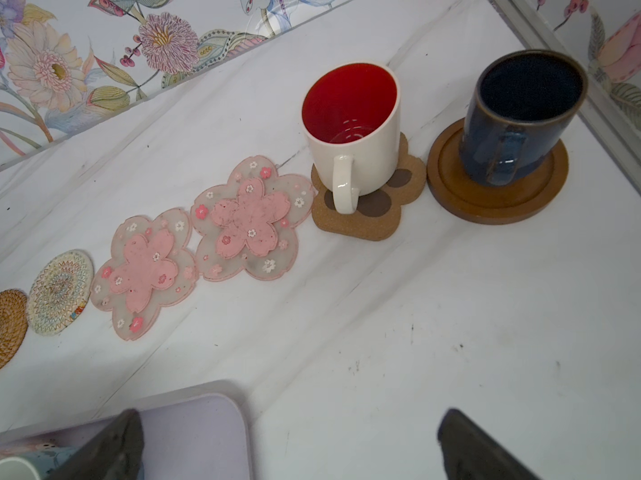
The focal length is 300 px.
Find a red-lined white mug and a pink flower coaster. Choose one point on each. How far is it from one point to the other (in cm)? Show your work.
Red-lined white mug: at (351, 105), depth ≈ 29.3 cm
Pink flower coaster: at (246, 214), depth ≈ 34.9 cm
Gap in the image plane ≈ 14.3 cm
Depth gap = 34.9 − 29.3 = 5.6 cm
Total distance = √(gap in the image plane² + depth gap²) = √(14.3² + 5.6²) = 15.4 cm
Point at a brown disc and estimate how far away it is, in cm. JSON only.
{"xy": [0, 326], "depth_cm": 41.0}
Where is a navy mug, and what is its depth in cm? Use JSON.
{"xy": [531, 88], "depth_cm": 22.7}
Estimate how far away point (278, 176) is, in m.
0.355
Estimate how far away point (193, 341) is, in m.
0.317
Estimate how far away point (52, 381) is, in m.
0.355
